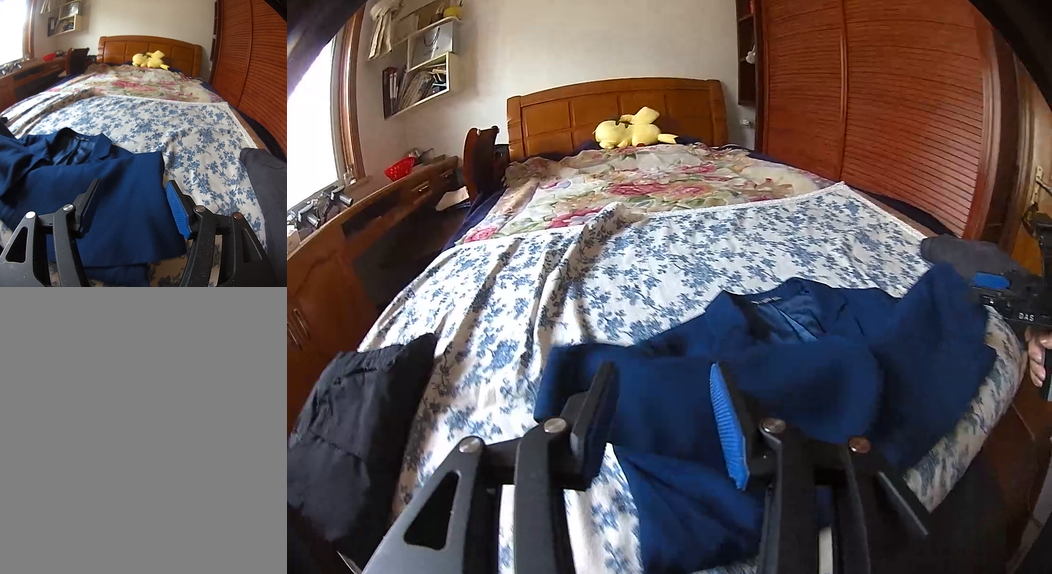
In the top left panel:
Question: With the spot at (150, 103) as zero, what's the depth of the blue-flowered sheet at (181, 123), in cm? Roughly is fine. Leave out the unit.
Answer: -14

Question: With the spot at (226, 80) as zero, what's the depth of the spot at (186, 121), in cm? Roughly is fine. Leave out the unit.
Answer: -50

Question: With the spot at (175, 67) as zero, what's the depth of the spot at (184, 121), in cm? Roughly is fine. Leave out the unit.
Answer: -105

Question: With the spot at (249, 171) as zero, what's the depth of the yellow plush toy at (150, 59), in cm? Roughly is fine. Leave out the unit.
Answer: 117

